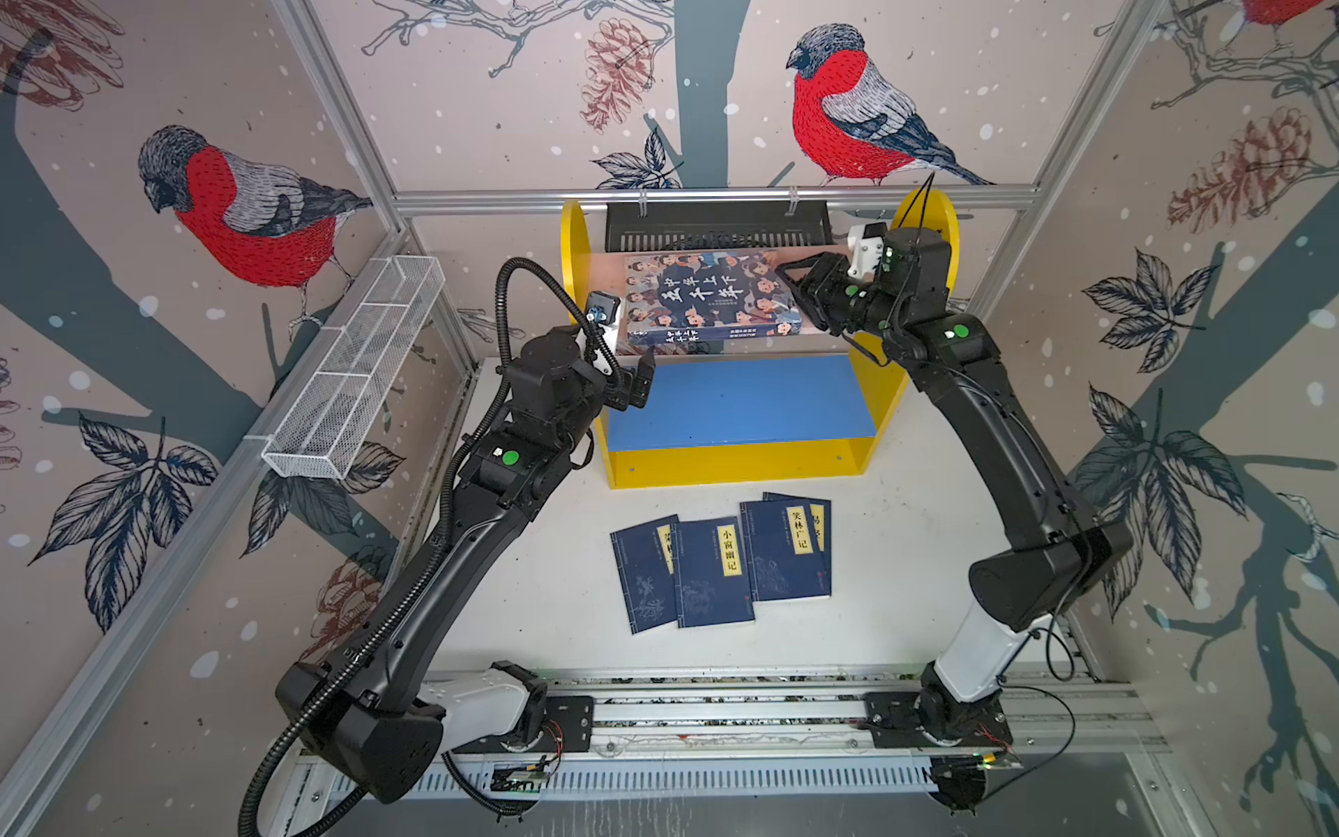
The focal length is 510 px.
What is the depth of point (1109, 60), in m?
0.77
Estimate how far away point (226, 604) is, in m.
0.62
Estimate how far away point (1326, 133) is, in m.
0.52
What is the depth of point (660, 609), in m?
0.84
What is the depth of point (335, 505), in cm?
81.8
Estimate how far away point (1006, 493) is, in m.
0.48
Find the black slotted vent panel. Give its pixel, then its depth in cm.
(632, 227), 94.9 cm
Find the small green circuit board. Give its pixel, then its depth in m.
(538, 779), 0.708 m
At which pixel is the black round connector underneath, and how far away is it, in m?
(967, 785), 0.714 m
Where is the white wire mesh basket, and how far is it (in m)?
(335, 412), 0.734 m
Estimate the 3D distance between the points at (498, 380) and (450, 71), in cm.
63.8
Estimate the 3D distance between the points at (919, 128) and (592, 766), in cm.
113.8
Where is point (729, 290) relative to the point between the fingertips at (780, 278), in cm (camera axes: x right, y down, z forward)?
-7.2, 1.7, 0.0
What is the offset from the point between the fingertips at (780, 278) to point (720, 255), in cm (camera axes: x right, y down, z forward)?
-8.1, -4.7, 5.1
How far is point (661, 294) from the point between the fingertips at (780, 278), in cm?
17.0
